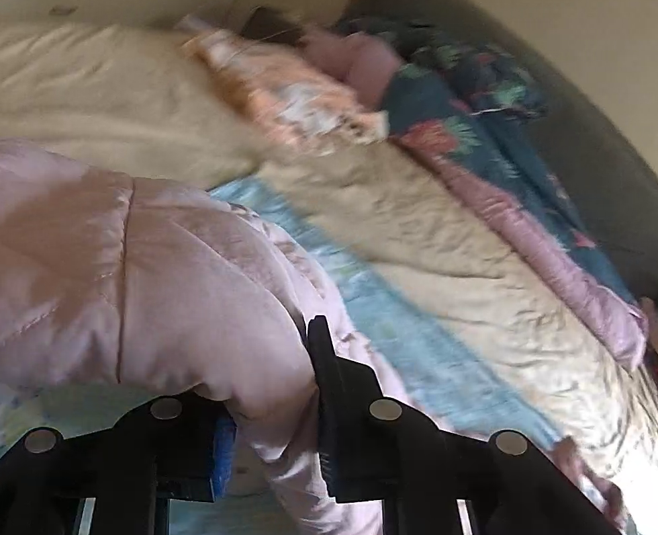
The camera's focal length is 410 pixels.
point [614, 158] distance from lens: 158 cm
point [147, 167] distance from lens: 45 cm
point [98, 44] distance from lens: 60 cm
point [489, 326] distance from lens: 69 cm
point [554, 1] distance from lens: 154 cm
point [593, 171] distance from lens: 162 cm
